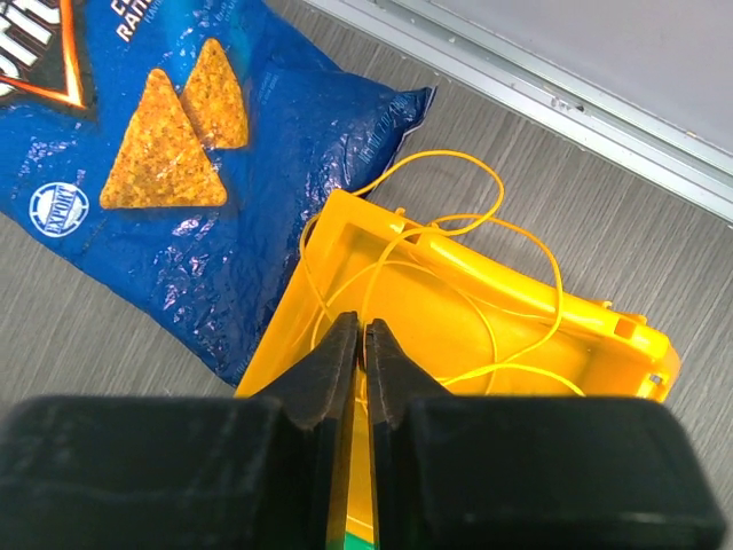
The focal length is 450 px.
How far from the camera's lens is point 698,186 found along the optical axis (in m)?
0.240

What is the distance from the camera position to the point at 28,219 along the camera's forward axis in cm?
23.0

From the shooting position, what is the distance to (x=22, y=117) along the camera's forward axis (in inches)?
8.93

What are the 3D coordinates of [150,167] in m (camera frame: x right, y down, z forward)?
(-0.114, -0.056, 0.232)

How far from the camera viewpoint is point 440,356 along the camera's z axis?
0.244m

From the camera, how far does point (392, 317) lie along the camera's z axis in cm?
24.4

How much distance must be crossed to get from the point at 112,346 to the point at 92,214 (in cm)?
7.8

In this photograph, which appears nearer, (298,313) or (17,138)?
(298,313)

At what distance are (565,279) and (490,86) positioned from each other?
0.389ft

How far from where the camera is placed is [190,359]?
0.255m

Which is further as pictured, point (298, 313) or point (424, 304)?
point (424, 304)

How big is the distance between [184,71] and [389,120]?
0.367 feet

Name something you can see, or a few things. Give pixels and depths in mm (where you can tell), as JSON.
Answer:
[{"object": "glossy hard yellow bin", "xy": [573, 332]}, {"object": "crinkled shiny blue chips bag", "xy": [172, 172], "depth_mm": 233}]

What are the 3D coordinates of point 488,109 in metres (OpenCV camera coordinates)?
(0.066, -0.090, 0.244)

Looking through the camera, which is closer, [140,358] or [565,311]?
[565,311]

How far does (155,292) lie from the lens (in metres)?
0.230

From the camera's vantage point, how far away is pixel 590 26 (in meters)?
0.241

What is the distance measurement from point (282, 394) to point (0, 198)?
0.775ft
